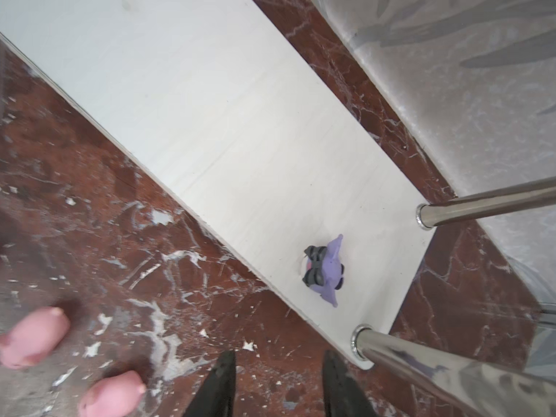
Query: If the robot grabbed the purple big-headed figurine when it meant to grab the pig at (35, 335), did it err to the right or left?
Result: Right.
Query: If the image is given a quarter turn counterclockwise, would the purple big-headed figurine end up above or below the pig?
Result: Above.
